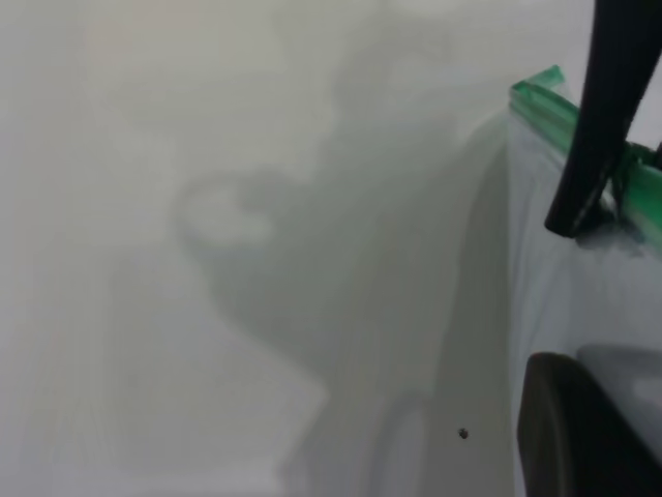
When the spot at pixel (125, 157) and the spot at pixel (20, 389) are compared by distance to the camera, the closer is the spot at pixel (20, 389).
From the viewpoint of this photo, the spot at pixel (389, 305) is 31 centimeters away.
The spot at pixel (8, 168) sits 31 centimeters from the camera.
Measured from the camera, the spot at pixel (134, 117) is 33 centimeters away.
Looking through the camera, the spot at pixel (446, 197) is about 35 centimeters away.
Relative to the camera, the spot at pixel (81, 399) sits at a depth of 27 centimeters.
